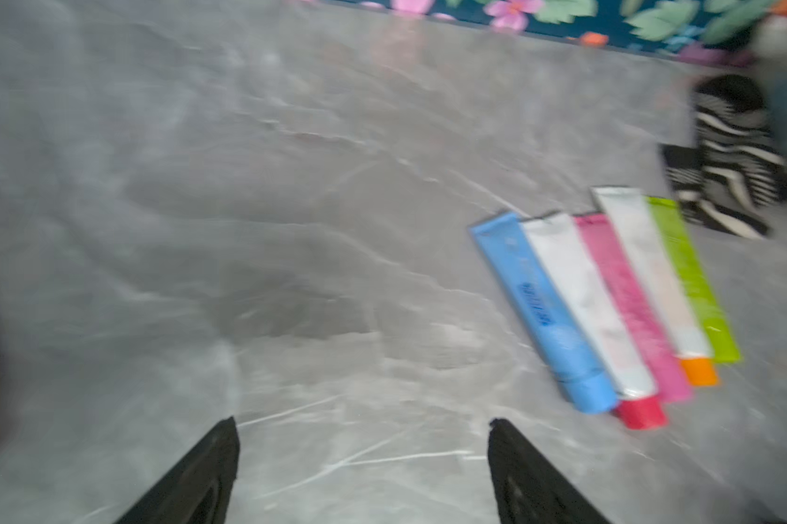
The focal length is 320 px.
**Which way, left or right, should you tell someone standing in front of the camera and facing it to turn so the pink tube located at x=595, y=228 is straight ahead?**
left

**If the photo were flipped upside down, which of the pink tube located at x=595, y=228 or the blue tube located at x=579, y=373 would end up nearer the top edge?**
the blue tube

**If someone viewed this photo upside down, would the pink tube located at x=595, y=228 look lower than the blue tube located at x=579, y=373 to them?**
yes

**Assuming x increases rightward, does the green tube located at x=664, y=207 have a smaller x-coordinate than the image's centre pixel?**
no

